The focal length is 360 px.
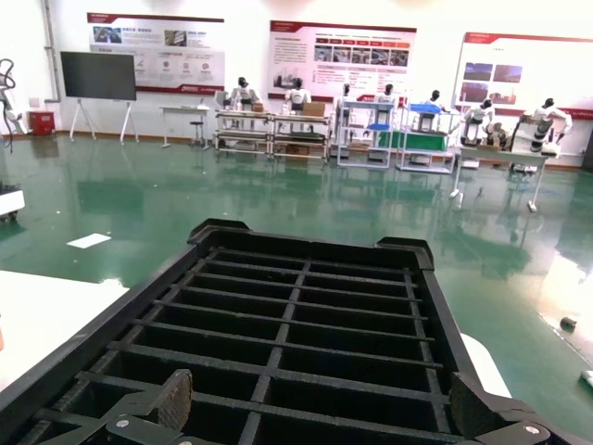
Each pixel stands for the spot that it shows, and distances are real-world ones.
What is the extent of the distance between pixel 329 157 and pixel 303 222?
302.6 centimetres

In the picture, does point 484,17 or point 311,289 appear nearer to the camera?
point 311,289

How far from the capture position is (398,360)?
33.1 centimetres

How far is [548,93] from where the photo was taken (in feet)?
18.40

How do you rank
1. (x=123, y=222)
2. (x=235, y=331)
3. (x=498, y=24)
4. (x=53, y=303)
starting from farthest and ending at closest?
1. (x=498, y=24)
2. (x=123, y=222)
3. (x=53, y=303)
4. (x=235, y=331)

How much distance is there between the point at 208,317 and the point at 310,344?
0.375 ft

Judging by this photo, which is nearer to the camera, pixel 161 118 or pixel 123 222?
pixel 123 222

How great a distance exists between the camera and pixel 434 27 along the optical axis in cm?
570.1

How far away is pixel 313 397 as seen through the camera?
11.94 inches

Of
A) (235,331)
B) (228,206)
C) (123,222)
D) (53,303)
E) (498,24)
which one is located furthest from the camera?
(498,24)

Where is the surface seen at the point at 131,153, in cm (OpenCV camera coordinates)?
(-269.6, -115.2, 582.3)

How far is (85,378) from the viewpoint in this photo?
290 millimetres

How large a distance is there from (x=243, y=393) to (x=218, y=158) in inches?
229.11

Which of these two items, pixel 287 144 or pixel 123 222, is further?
pixel 287 144

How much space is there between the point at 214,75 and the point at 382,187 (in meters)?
3.60

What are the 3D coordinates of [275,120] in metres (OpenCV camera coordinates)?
(-0.367, -1.674, 5.852)

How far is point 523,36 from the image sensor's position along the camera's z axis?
5.54 m

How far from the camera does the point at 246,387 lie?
1.015 ft

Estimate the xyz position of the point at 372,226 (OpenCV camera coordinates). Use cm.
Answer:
(67.9, 1.6, 336.1)

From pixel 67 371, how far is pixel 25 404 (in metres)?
0.04

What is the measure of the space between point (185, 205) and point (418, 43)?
4617 millimetres

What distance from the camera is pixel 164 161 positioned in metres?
5.44

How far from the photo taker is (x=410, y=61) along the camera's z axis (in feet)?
19.26
